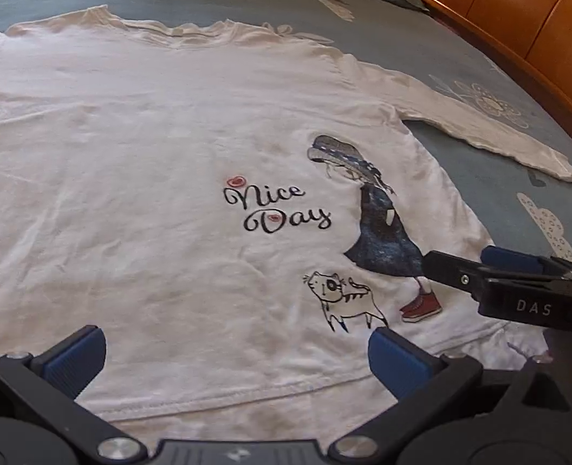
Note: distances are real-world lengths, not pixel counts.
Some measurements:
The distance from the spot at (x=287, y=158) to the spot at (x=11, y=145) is 0.219 m.
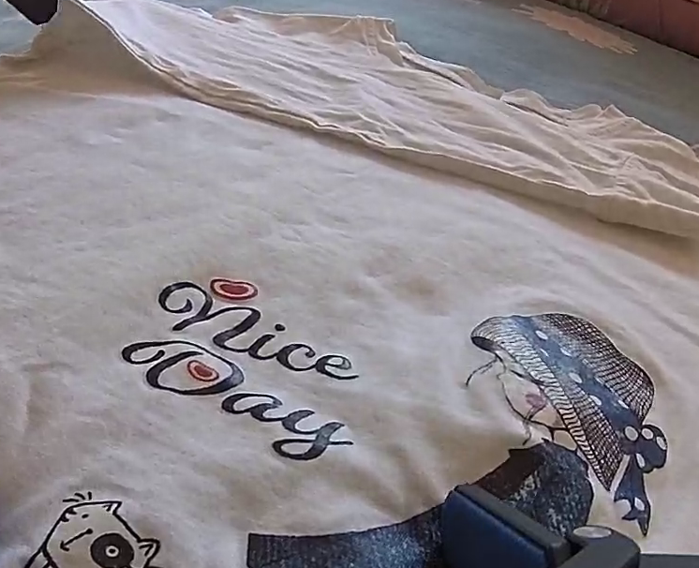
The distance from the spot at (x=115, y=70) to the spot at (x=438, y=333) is 0.247 m.
